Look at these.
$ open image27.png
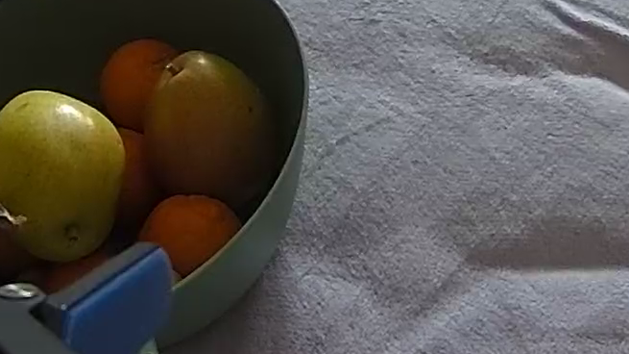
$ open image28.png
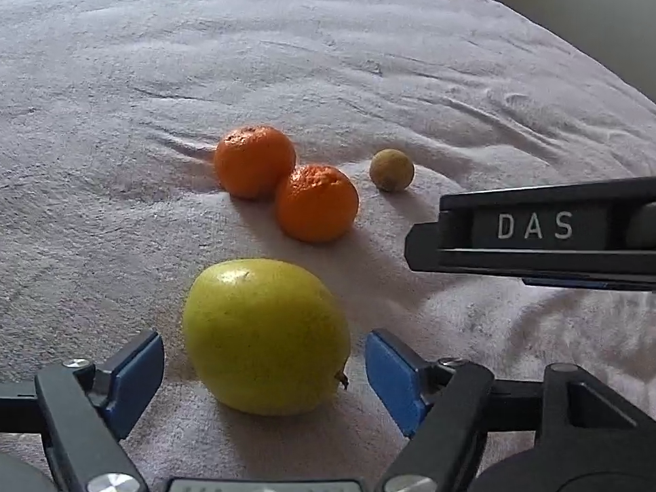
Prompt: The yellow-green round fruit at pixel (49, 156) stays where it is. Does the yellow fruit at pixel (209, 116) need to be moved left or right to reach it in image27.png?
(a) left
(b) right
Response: a

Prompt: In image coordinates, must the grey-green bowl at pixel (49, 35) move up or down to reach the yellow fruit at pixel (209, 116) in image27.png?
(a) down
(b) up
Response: a

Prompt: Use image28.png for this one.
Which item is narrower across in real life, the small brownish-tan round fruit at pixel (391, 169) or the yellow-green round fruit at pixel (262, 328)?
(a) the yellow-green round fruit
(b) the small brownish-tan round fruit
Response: b

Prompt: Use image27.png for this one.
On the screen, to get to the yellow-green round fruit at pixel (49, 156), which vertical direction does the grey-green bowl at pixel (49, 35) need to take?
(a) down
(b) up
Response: a

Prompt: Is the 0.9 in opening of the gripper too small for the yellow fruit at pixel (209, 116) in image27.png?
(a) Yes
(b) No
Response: a

